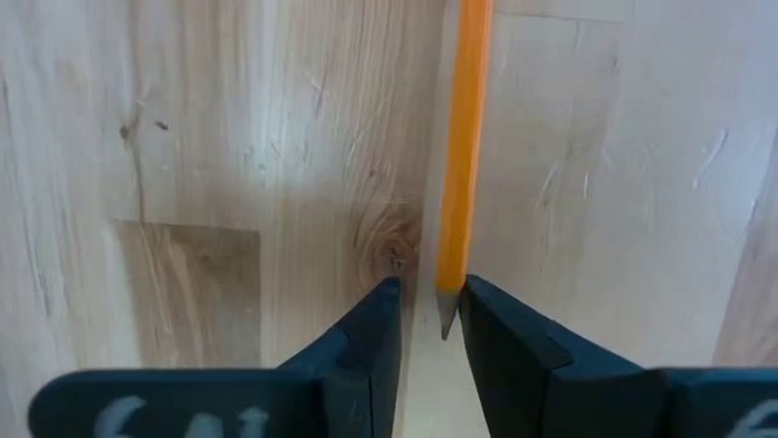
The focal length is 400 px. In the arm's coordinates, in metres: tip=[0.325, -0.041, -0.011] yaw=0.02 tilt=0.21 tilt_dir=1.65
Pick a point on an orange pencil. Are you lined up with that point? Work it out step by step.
Orange pencil: at (471, 67)
Where the gripper would land: (429, 291)
Offset right in the picture ≈ 0.009 m
Offset up in the picture ≈ 0.058 m
Picture right, in the arm's axes = (cos(yaw), sin(yaw)) = (cos(0.02), sin(0.02)) = (1.000, 0.020)
Picture up, in the arm's axes = (-sin(yaw), cos(yaw)) = (-0.020, 1.000)
Move = offset right × picture right + offset up × picture up = 0.009 × (1.000, 0.020) + 0.058 × (-0.020, 1.000) = (0.008, 0.058) m
Target = tip + move = (0.325, -0.041) + (0.008, 0.058) = (0.333, 0.017) m
Length of the move = √(0.008² + 0.058²) = 0.059 m
Lined up (within 0.02 m)? 0.059 ≥ 0.02, so no
